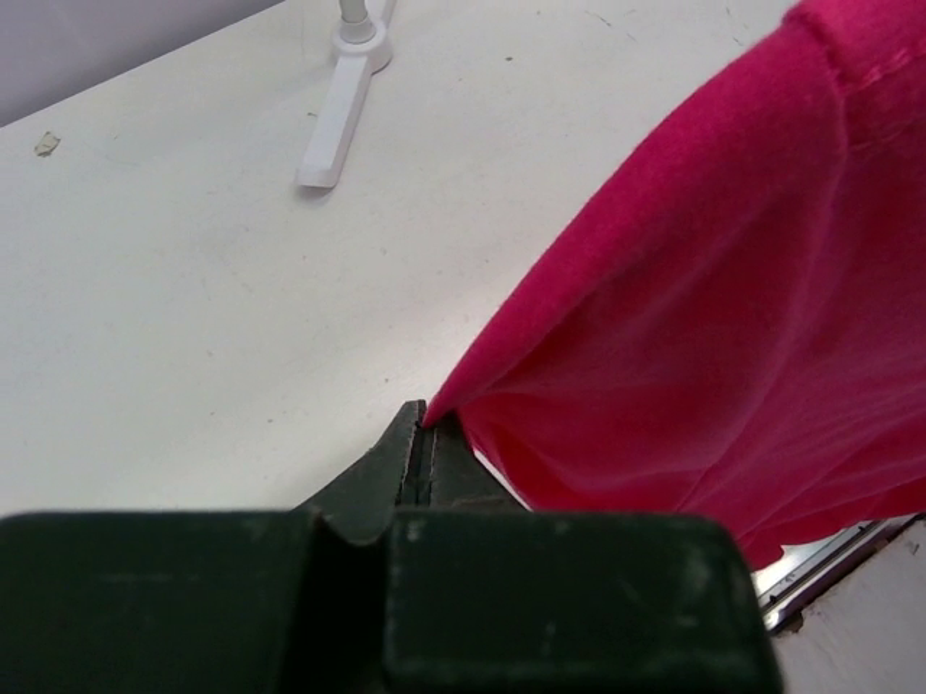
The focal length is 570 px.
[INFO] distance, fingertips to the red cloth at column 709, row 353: 6.9 cm.
